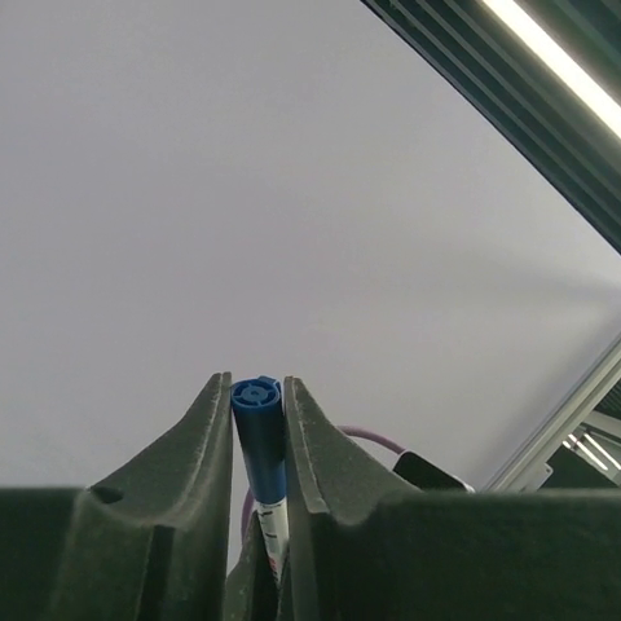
Euclidean distance to the blue marker from fingertips: 1.5 centimetres
